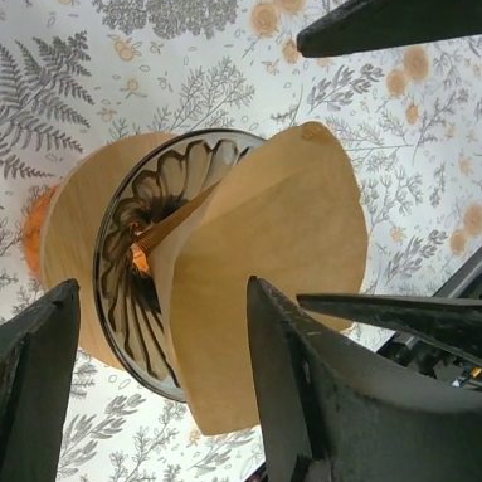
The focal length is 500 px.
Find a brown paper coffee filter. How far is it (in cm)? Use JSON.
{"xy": [282, 220], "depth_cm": 21.0}
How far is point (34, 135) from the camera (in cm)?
35.4
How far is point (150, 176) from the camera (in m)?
0.185
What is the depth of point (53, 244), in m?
0.219
